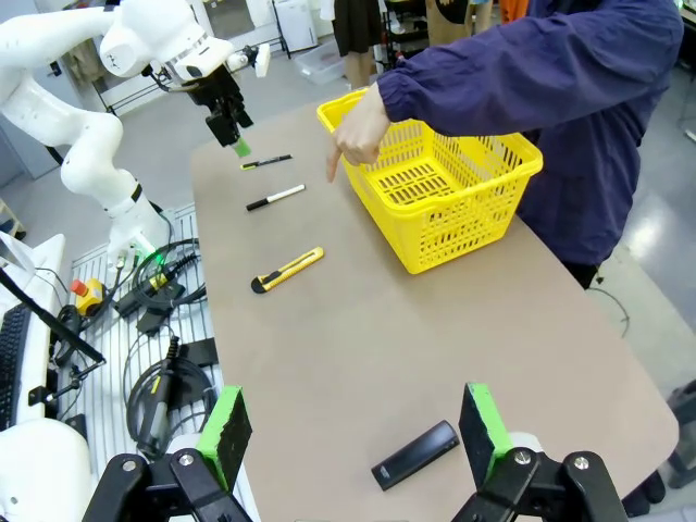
farther one between the black stapler located at x=414, y=456 and the spot at pixel x=248, y=19 = spot at pixel x=248, y=19
the spot at pixel x=594, y=148 depth value (inches) = 21
the spot at pixel x=204, y=216 z distance from camera (inches) = 34
